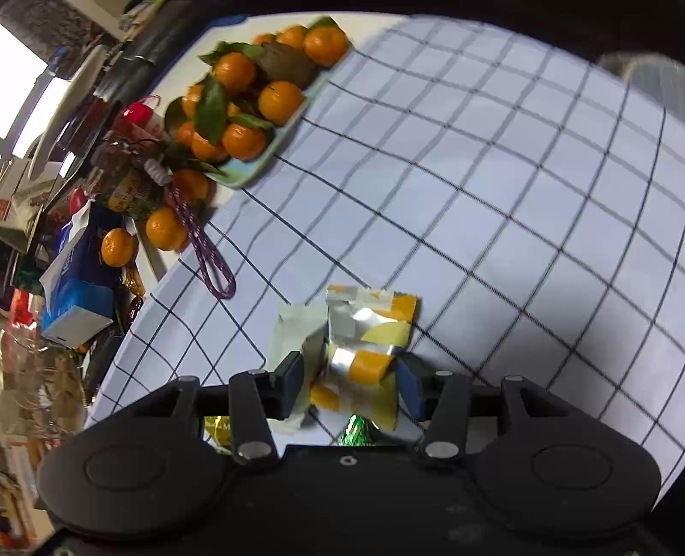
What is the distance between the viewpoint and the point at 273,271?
0.22 meters

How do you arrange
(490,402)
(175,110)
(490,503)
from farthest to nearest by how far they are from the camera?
(175,110)
(490,402)
(490,503)

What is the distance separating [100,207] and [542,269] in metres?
0.45

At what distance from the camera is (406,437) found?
0.15 meters

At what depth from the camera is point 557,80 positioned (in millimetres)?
168

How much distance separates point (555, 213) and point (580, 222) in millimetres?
16

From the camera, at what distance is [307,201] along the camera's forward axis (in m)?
0.23

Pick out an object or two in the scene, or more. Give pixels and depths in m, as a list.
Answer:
- pale green wrapper [296, 334]: 0.160 m
- orange-and-silver snack packet [368, 334]: 0.151 m

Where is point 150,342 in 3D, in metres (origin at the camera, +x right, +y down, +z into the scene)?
(-0.182, 0.056, 0.245)

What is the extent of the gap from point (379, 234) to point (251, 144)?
145 millimetres

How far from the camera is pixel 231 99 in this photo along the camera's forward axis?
9.12 inches

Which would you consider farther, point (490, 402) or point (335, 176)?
point (335, 176)

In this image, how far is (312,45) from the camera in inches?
9.33

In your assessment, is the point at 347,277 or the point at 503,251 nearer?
the point at 503,251

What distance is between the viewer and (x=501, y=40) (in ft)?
0.64

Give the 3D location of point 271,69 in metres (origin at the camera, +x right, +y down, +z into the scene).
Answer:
(-0.072, -0.190, 0.236)

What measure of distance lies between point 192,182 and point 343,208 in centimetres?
15.3

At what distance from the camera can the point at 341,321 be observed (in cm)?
15.5
